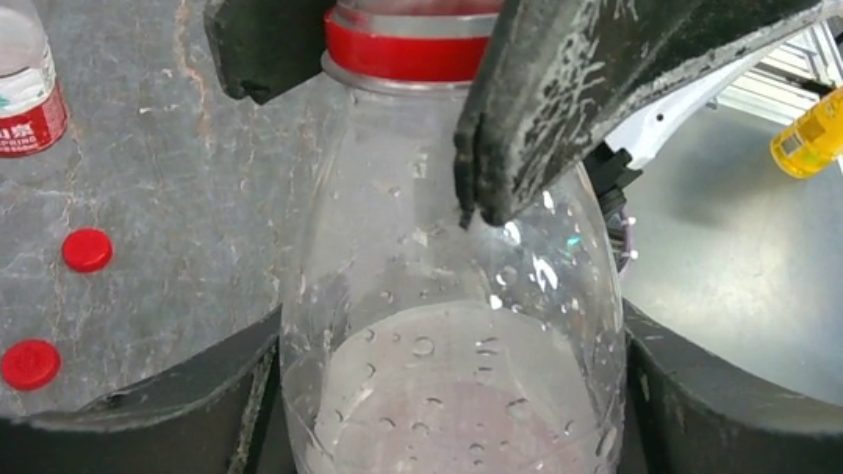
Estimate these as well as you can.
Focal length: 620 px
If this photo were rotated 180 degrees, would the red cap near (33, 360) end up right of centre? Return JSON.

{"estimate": "yes"}

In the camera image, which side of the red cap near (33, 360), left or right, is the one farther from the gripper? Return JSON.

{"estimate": "left"}

